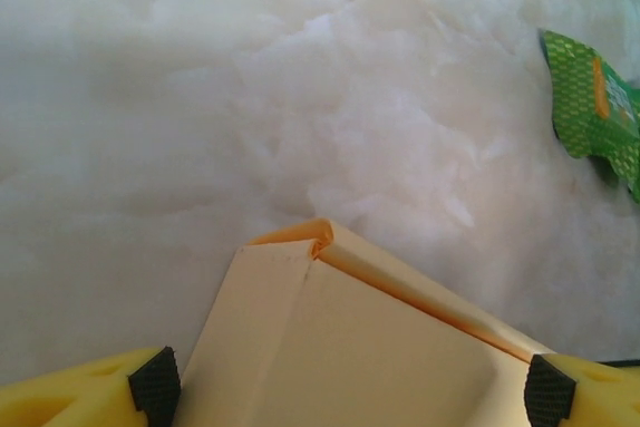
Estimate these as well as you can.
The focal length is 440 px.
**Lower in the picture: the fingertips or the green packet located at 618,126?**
the fingertips

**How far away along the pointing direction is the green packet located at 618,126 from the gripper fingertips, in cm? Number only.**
13.7

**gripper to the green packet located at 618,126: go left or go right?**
right

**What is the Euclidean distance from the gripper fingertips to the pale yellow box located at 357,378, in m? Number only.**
0.014

